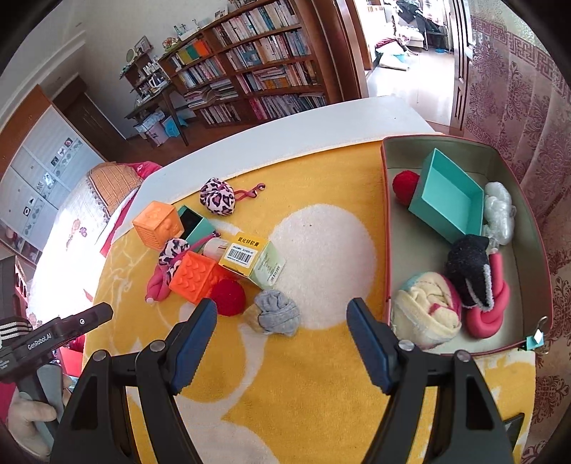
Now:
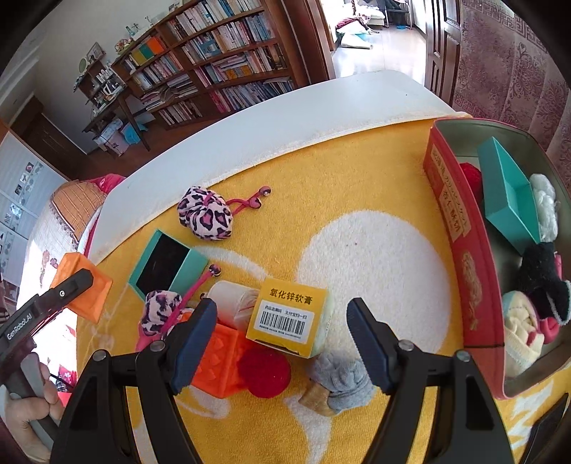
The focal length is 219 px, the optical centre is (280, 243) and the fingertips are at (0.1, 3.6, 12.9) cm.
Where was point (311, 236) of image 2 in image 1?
[282, 218]
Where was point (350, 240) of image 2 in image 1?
[307, 222]
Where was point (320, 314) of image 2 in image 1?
[261, 252]
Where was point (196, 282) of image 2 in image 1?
[201, 239]
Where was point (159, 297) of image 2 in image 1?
[175, 241]
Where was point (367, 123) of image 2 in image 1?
[347, 141]
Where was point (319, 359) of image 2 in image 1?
[262, 291]
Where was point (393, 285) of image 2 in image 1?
[329, 255]
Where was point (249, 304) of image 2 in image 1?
[227, 248]
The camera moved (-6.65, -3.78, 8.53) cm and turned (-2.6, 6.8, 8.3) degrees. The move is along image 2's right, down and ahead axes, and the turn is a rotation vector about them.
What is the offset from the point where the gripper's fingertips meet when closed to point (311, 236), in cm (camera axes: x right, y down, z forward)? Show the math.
Match in image 1: (282, 218)
Lens distortion: small
With the camera's turn undone = (282, 218) rotated by (2.6, -6.8, -8.3) degrees = (252, 210)
Parallax in x = 252 - 311 = -59 px
Pixels from centre = 252 - 280 = -28 px
Depth = (focal length * move right - pixels from centre * move ahead) / parallax = (219 * (-6.65) - (-28) * 8.53) / (-59) = (-1456.35 - (-238.84)) / (-59) = -1217.51 / (-59) = 20.6 cm
Right of the camera = (x - centre x) * depth / focal length = (311 - 280) * 20.6 / 219 = 2.9 cm
Down from the camera = (y - centre y) * depth / focal length = (236 - 243) * 20.6 / 219 = -0.7 cm
Offset = (right, down, depth) - fingertips = (2.9, -0.7, 20.6) - (0.1, 3.6, 12.9) = (2.8, -4.3, 7.7) cm
Would closing now pinch that exact spot? no
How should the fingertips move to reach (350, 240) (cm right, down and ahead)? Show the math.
Match in image 1: (307, 222)
Lens distortion: small
With the camera's turn undone = (307, 222) rotated by (2.6, -6.8, -8.3) degrees = (277, 210)
Parallax in x = 277 - 350 = -73 px
Pixels from centre = 277 - 280 = -3 px
Depth = (focal length * move right - pixels from centre * move ahead) / parallax = (219 * (-6.65) - (-3) * 8.53) / (-73) = (-1456.35 - (-25.59)) / (-73) = -1430.76 / (-73) = 19.6 cm
Right of the camera: about 6.5 cm
Down from the camera: about -0.3 cm
Offset = (right, down, depth) - fingertips = (6.5, -0.3, 19.6) - (0.1, 3.6, 12.9) = (6.4, -3.9, 6.7) cm
Would closing now pinch that exact spot? no
